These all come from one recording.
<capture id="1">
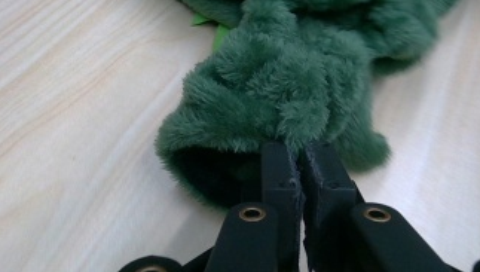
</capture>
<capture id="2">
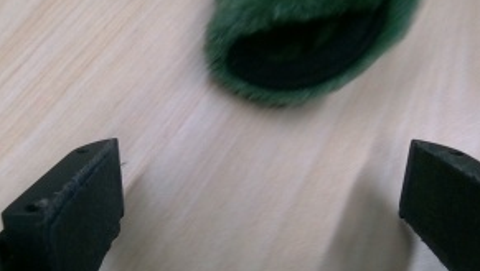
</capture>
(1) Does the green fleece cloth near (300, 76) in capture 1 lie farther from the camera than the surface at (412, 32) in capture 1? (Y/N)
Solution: N
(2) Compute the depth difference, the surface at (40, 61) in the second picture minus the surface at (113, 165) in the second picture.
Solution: 4.1 centimetres
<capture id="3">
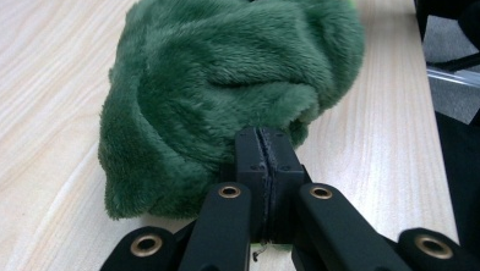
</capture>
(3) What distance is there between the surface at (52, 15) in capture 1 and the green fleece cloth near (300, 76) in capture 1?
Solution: 14.6 centimetres
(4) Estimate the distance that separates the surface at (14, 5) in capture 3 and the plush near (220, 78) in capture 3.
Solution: 28.3 centimetres
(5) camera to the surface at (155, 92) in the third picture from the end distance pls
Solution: 15.4 centimetres
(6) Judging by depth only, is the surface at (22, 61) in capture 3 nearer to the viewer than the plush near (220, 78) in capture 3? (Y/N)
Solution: N
